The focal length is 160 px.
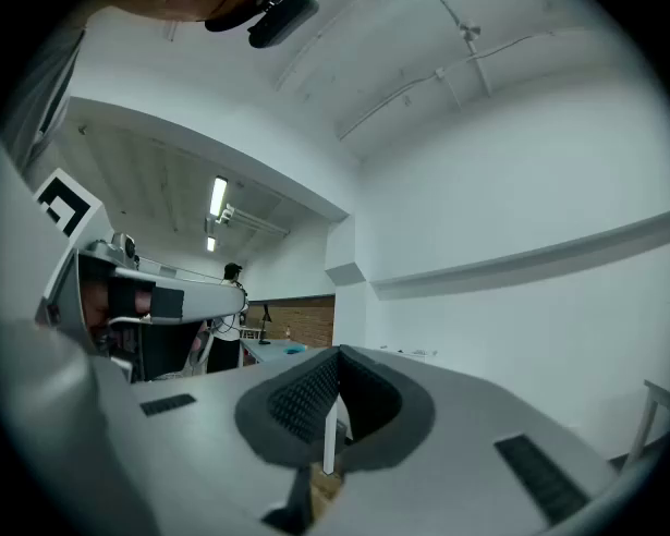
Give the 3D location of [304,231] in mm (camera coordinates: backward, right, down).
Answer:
(-2697, -511, -610)

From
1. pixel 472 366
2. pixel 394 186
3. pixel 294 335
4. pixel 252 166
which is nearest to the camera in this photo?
pixel 472 366

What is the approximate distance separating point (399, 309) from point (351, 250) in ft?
2.085

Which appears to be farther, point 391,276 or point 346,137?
point 346,137

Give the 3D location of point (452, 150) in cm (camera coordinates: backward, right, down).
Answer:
(-100.2, 95.8, -96.5)

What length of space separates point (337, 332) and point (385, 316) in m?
0.463

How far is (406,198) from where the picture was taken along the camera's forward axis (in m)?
1.273

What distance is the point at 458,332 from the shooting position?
88.0cm

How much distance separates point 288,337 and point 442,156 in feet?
9.227

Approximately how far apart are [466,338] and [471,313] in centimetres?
16.3

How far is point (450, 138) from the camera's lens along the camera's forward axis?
1028mm

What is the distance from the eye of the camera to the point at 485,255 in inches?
29.46

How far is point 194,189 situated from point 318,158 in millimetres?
2624

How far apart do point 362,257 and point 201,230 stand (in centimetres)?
455.9

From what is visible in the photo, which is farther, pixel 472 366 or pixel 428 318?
pixel 428 318

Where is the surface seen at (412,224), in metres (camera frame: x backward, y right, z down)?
(-1.183, 0.598, -0.335)

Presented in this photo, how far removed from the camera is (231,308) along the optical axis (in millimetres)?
130

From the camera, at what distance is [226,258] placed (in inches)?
204.59

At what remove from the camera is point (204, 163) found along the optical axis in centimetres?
186.4

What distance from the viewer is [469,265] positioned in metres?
0.838

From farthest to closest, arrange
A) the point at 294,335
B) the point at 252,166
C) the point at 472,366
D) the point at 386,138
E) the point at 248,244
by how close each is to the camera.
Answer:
the point at 248,244
the point at 294,335
the point at 386,138
the point at 252,166
the point at 472,366

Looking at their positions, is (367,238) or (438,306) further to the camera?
(367,238)

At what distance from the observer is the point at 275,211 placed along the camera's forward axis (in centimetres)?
303.4
